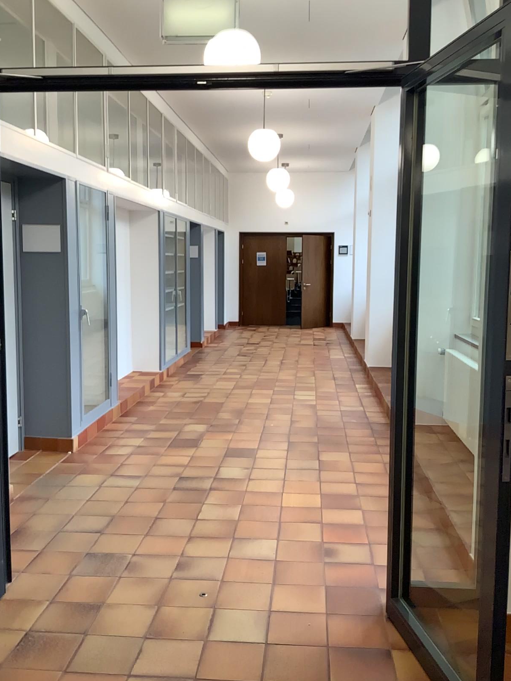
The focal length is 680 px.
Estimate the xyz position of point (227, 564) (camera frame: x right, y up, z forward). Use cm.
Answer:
(-14, -113, 346)

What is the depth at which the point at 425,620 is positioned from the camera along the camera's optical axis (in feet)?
9.26

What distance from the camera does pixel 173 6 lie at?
3064 millimetres

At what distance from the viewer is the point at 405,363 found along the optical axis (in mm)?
2865

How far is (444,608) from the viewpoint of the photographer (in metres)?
2.90

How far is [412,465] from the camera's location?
443cm

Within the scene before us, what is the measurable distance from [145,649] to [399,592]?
3.59 feet

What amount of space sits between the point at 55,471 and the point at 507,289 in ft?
12.3

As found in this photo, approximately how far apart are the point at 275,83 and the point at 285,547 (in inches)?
92.3

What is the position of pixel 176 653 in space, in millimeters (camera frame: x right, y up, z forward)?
(-309, -1224, 2694)

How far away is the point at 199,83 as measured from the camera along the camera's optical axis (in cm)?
293

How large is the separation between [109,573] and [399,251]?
6.76 feet

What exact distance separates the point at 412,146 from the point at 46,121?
10.4 feet

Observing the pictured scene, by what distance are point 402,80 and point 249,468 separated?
3083 millimetres

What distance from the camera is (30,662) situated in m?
2.63

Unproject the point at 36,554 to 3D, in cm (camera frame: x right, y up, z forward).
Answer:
(-113, -110, 353)

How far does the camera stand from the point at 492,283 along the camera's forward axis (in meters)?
1.98

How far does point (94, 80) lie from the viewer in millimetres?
2900
